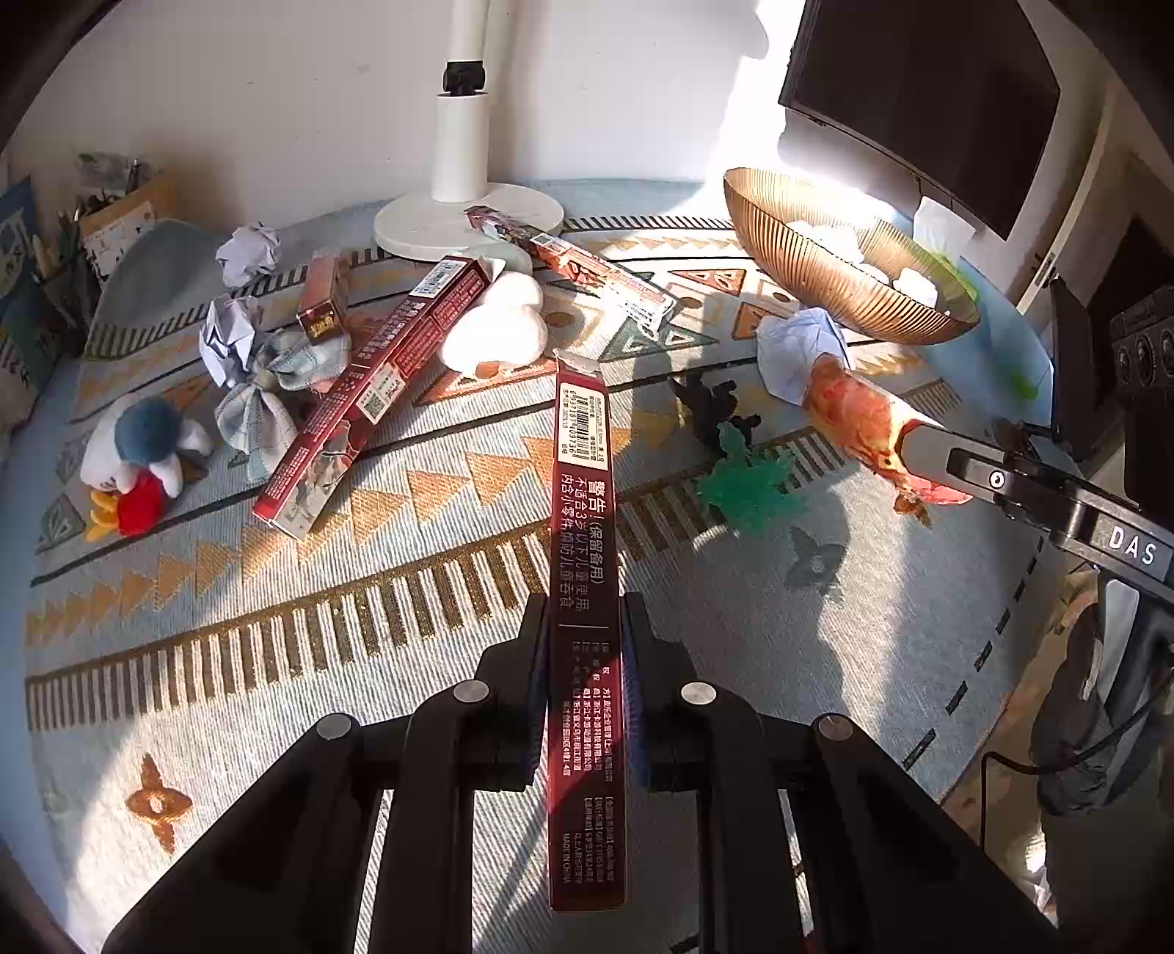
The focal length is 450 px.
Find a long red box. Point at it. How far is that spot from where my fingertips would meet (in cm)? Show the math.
Where the fingertips would meet: at (581, 607), depth ≈ 13.1 cm
Long red box: at (585, 717), depth ≈ 9.3 cm
Forward = object depth − fingertip depth = 9.3 − 13.1 = -3.8 cm
Right of the fingertips ≈ 0.1 cm
Down from the fingertips ≈ 1.6 cm
Distance = √(forward² + right² + down²) = √((-3.8)² + 0.1² + 1.6²) = 4.1 cm
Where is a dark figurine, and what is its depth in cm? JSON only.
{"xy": [711, 405], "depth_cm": 20.7}
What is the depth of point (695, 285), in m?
0.308
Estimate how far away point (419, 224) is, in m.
0.287
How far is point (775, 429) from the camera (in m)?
0.227
